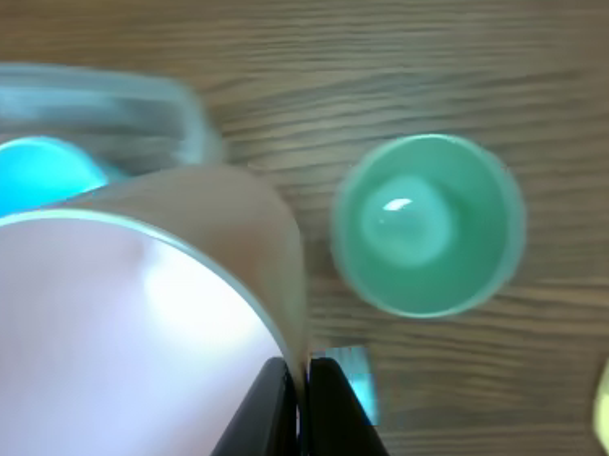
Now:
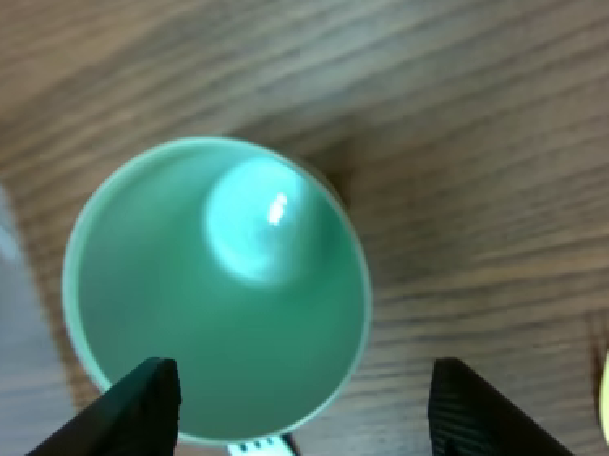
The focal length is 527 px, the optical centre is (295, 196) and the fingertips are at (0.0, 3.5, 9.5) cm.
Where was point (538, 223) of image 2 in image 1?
[584, 267]
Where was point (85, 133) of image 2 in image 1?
[296, 128]
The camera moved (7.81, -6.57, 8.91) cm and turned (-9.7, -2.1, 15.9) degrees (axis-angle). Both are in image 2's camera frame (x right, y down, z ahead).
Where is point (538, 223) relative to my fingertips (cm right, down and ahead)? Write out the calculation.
Match in image 1: (584, 267)
Lens distortion: small
With the camera's turn undone = (584, 267) rotated by (9.7, 2.1, -15.9) degrees = (607, 92)
Disparity in y = 92 − 223 = -131 px
Pixels from centre = 92 − 196 = -104 px
Depth = (focal length × move down − pixels from centre × move ahead) ÷ disparity = (527 × (-6.57) − (-104) × 8.91) ÷ (-131) = (-3462.39 − (-926.64)) ÷ (-131) = -2535.75 ÷ (-131) = 19.4 cm
Right of the camera = (x − centre x) × depth ÷ focal length = (538 − 295) × 19.4 ÷ 527 = 8.9 cm
Down from the camera = (y − centre y) × depth ÷ focal length = (223 − 196) × 19.4 ÷ 527 = 1.0 cm
Offset = (right, down, depth) − fingertips = (8.9, 1.0, 19.4) − (0.0, 3.5, 9.5) = (8.9, -2.5, 9.9) cm
Between the fingers? no
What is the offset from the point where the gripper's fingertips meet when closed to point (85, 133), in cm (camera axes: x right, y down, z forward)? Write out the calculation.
Match in image 1: (296, 128)
Lens distortion: small
With the camera's turn undone = (296, 128) rotated by (9.7, 2.1, -15.9) degrees = (284, 35)
Disparity in x = 284 − 85 = 199 px
Pixels from centre = 284 − 295 = -11 px
Depth = (focal length × move right − pixels from centre × move ahead) ÷ disparity = (527 × 7.81 − (-11) × 8.91) ÷ 199 = (4115.87 − (-98.01)) ÷ 199 = 4213.88 ÷ 199 = 21.2 cm
Right of the camera = (x − centre x) × depth ÷ focal length = (85 − 295) × 21.2 ÷ 527 = -8.4 cm
Down from the camera = (y − centre y) × depth ÷ focal length = (133 − 196) × 21.2 ÷ 527 = -2.5 cm
Offset = (right, down, depth) − fingertips = (-8.4, -2.5, 21.2) − (0.0, 3.5, 9.5) = (-8.4, -6.0, 11.7) cm
Between the fingers? no
